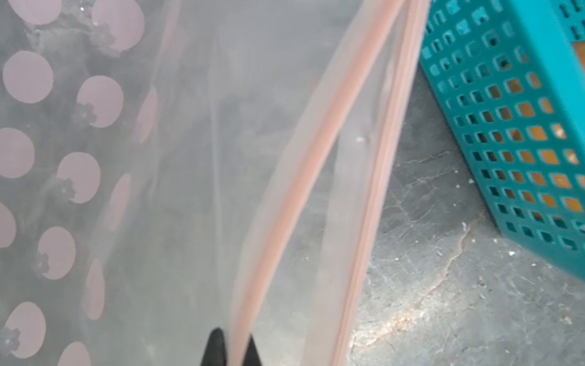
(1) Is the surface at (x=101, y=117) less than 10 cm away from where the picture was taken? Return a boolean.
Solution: false
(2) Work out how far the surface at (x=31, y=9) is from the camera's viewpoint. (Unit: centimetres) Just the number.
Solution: 17.8
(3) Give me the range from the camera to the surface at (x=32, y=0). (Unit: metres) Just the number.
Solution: 0.178
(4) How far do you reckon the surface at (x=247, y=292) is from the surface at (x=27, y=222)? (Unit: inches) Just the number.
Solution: 6.8
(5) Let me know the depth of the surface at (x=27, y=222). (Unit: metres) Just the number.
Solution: 0.176
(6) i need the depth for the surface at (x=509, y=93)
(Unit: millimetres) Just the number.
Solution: 170
